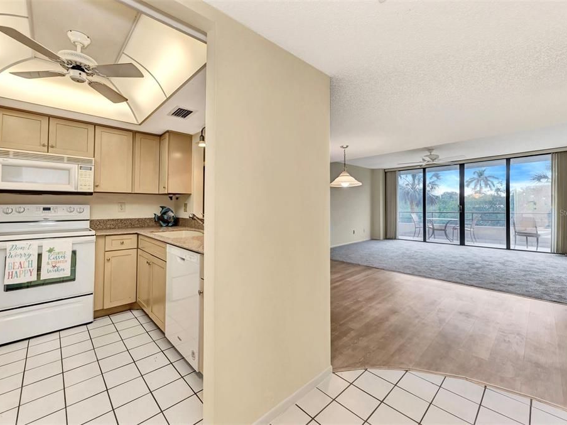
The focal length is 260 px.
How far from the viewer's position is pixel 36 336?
2269mm

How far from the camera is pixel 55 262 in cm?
231

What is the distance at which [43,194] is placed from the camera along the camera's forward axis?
2641 mm

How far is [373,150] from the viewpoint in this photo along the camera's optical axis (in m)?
4.99

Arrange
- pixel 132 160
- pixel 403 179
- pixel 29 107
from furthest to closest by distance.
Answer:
1. pixel 403 179
2. pixel 132 160
3. pixel 29 107

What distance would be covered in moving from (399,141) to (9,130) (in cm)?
491

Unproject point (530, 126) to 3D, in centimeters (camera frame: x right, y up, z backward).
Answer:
(315, 110, -343)

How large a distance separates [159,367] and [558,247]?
27.0 feet

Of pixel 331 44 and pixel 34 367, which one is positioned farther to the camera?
pixel 34 367

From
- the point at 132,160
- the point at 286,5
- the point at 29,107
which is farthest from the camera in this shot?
the point at 132,160

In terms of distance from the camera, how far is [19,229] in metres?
2.49

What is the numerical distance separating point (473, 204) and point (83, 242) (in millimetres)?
8623

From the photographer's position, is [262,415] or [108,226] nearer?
[262,415]

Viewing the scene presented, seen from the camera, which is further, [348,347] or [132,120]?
[132,120]

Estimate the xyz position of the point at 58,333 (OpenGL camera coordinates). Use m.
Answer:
(-2.13, -1.14, -2.34)

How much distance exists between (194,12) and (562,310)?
4549 mm

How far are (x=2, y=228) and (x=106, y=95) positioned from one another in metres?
1.78

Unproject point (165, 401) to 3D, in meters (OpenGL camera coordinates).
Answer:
(-0.75, -1.20, -1.60)

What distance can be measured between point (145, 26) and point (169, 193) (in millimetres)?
1924

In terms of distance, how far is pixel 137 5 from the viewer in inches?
45.7

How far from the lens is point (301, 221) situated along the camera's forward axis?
1.73 metres

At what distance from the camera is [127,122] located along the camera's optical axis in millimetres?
2854

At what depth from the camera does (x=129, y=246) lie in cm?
283
